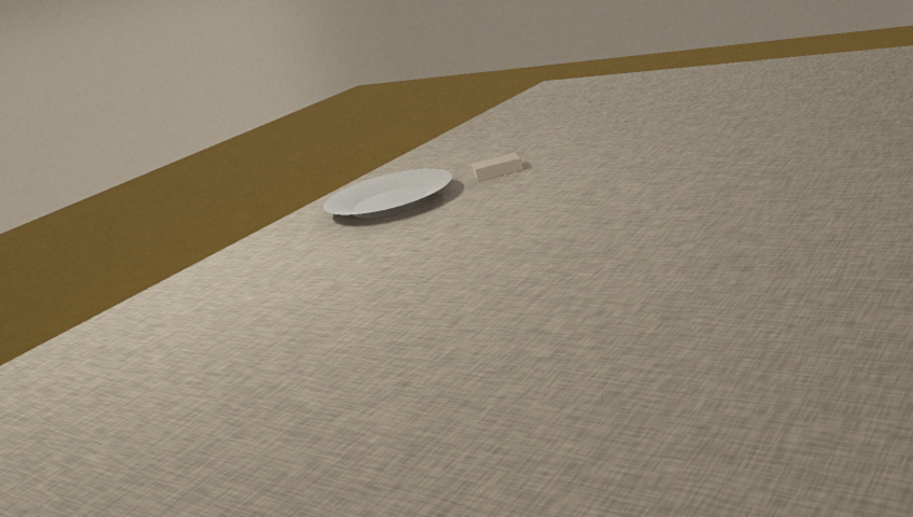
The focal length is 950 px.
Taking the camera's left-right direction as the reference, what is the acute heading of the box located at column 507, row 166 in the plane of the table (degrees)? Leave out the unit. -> 8
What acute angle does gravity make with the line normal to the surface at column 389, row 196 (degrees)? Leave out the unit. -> 1
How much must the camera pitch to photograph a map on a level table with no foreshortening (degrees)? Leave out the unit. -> 70
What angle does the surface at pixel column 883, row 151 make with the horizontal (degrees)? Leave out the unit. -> 0
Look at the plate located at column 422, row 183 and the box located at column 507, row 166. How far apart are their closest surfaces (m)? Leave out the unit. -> 0.030
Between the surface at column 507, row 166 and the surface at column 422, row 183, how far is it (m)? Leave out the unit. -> 0.111
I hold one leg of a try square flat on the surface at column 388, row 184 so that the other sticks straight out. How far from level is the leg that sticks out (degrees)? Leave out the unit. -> 68
